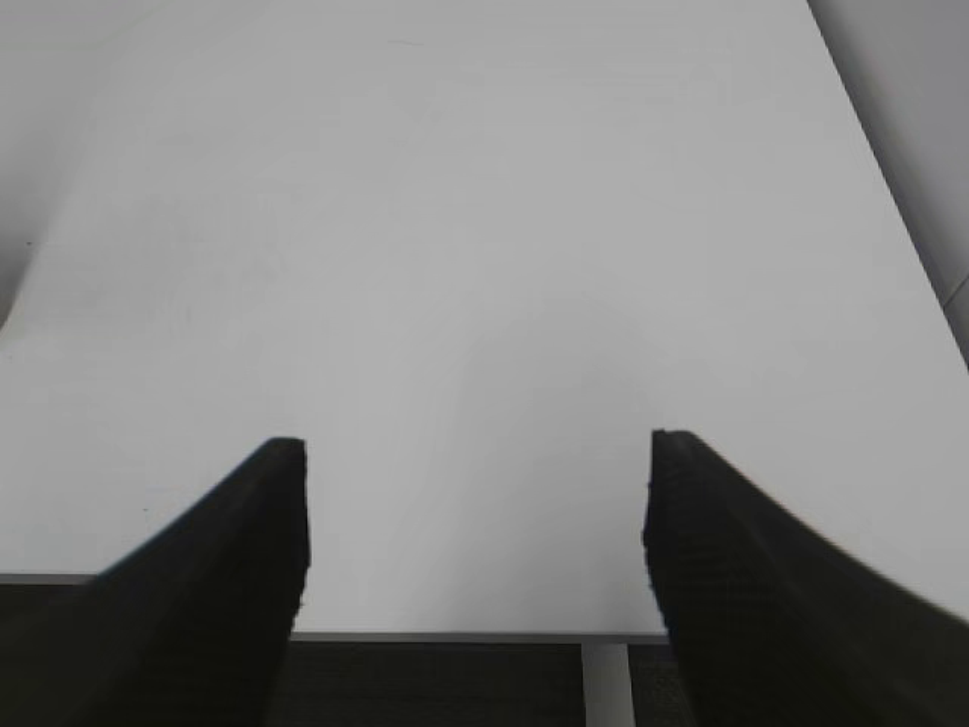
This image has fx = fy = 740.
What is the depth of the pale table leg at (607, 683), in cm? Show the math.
Physical size: about 6.3 cm
Endpoints: (583, 685), (629, 683)
Size in pixels = sqrt((629 - 583)^2 + (685 - 683)^2) = 46 px
Depth = focal length * physical size / size in pixels = 740 * 6.3 / 46 = 101.3 cm
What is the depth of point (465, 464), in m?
0.38
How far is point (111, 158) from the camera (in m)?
0.50
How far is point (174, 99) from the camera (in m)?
0.54
